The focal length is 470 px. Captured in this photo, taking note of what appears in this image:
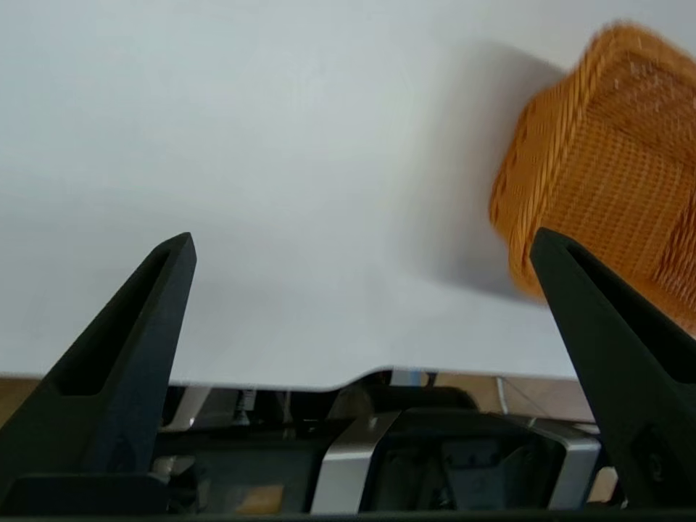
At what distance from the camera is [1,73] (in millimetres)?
276

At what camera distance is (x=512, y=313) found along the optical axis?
467 mm

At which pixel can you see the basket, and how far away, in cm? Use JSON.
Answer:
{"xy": [647, 181], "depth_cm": 46.8}

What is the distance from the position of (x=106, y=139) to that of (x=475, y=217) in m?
0.30

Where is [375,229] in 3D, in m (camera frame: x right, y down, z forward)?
(0.022, -0.026, 0.391)

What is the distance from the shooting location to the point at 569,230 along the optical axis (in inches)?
17.88

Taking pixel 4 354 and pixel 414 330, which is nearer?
pixel 4 354

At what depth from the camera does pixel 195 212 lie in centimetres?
33.6

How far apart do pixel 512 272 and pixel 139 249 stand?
0.27m

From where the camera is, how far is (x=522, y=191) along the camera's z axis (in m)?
0.36

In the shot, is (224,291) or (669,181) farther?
(669,181)

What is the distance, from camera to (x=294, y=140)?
349mm

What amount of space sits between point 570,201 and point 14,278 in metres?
0.46

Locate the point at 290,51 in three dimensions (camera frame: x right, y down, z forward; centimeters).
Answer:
(-4.1, -15.0, 33.3)

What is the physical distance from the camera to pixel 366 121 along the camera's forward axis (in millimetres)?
366

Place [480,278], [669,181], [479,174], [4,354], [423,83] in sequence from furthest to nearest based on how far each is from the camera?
[669,181] > [480,278] > [479,174] > [423,83] > [4,354]

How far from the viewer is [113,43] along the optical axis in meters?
0.29

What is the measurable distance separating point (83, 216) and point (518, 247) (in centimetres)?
30.4
